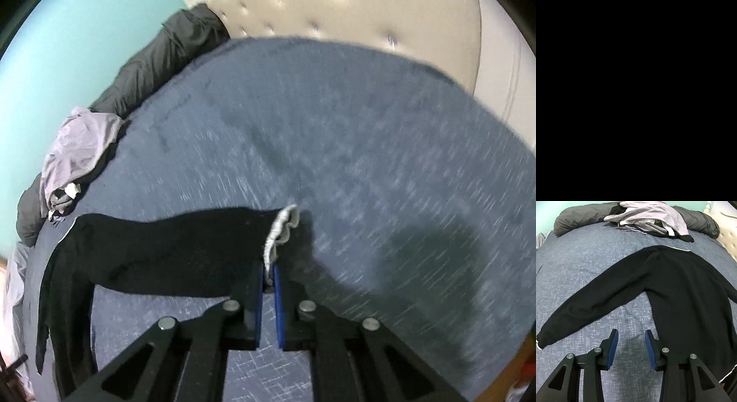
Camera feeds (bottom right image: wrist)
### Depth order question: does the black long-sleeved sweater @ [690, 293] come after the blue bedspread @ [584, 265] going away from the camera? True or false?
false

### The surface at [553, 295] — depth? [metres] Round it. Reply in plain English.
In camera coordinates, the surface at [553, 295] has a depth of 0.25m.

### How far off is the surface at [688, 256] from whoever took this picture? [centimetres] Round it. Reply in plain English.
Along the camera's viewing axis, the surface at [688, 256] is 39cm out.

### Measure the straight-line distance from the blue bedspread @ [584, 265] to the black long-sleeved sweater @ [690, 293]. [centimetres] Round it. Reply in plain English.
The distance from the blue bedspread @ [584, 265] to the black long-sleeved sweater @ [690, 293] is 40cm.

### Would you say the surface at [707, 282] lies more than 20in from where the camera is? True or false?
false

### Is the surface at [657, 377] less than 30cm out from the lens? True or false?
true

